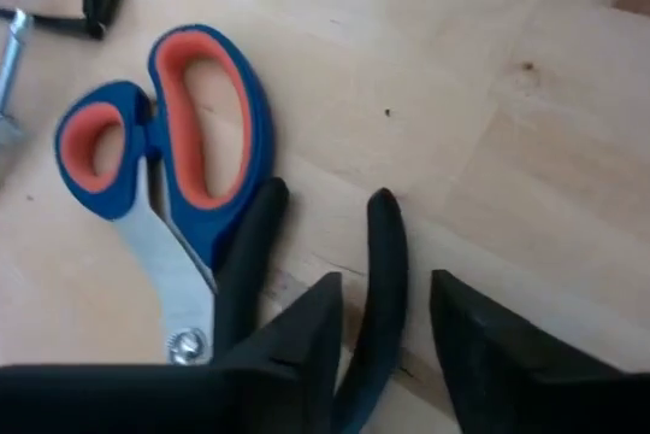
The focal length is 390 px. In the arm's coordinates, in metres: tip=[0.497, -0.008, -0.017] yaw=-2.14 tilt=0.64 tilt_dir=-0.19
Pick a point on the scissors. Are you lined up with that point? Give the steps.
Scissors: at (169, 133)
Going straight down, the gripper lands at: (388, 285)
Gap right in the image ≈ -0.071 m
Gap up in the image ≈ 0.050 m
Image right, in the arm's axes = (cos(yaw), sin(yaw)) = (cos(-2.14), sin(-2.14)) = (-0.539, -0.842)
Image up, in the arm's axes = (-sin(yaw), cos(yaw)) = (0.842, -0.539)
Move = gap right × image right + gap up × image up = -0.071 × (-0.539, -0.842) + 0.050 × (0.842, -0.539) = (0.080, 0.033) m
Goal = tip + move = (0.497, -0.008) + (0.080, 0.033) = (0.577, 0.025) m
Distance to move = √(0.080² + 0.033²) = 0.087 m
Lined up (within 0.02 m)? 0.087 ≥ 0.02, so no
